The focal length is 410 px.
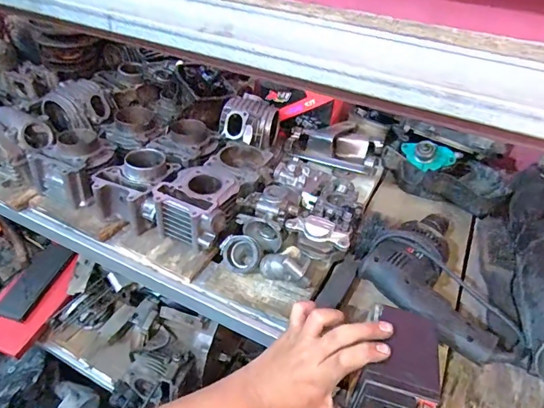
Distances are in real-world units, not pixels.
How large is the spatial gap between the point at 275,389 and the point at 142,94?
0.690 m

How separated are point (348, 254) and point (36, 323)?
91.0 cm

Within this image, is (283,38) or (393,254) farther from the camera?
(393,254)

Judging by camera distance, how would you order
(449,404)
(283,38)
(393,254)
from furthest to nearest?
(393,254) → (449,404) → (283,38)

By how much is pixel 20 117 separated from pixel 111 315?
0.630 m

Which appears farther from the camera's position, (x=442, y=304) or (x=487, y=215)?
(x=487, y=215)

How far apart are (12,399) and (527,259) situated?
1382 mm

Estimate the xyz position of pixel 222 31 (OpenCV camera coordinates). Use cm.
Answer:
(-3.6, -12.7, 30.0)

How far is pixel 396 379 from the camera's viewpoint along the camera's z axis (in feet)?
1.206

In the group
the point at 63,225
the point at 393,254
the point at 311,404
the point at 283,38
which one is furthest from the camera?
the point at 63,225

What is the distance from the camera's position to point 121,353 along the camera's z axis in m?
1.097

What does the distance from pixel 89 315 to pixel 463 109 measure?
3.720ft

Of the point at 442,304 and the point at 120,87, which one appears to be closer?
the point at 442,304

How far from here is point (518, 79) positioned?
0.241m

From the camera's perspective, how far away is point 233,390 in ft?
1.389

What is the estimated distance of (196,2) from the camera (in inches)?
12.59

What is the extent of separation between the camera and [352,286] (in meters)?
0.589

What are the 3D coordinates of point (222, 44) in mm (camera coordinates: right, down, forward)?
(-36, -117, 299)

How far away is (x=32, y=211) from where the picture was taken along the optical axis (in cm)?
67.4

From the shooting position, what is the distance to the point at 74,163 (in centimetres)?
65.8

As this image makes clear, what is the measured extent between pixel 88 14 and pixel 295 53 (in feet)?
0.604

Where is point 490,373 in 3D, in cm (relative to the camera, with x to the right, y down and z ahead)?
(26.7, 20.8, 50.0)

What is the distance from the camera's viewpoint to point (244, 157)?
2.493 feet
